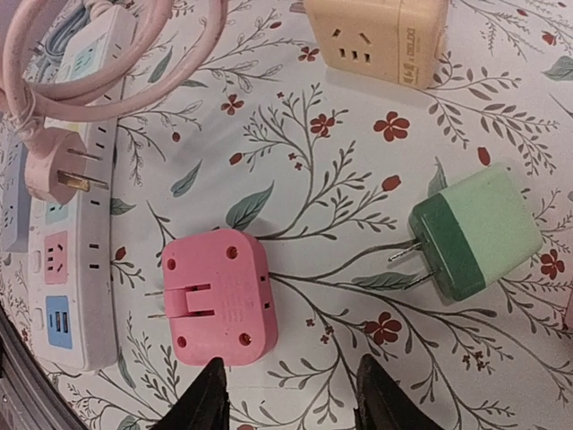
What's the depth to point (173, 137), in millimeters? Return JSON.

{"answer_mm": 182}

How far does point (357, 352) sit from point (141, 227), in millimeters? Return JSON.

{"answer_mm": 144}

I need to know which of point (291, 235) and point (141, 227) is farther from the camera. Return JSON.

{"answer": "point (141, 227)"}

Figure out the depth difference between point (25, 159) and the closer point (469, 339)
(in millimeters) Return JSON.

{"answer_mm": 107}

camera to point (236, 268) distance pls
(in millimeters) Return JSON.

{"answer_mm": 135}

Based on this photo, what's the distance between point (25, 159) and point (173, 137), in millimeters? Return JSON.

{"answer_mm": 187}

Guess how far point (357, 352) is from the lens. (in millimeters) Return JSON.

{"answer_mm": 126}

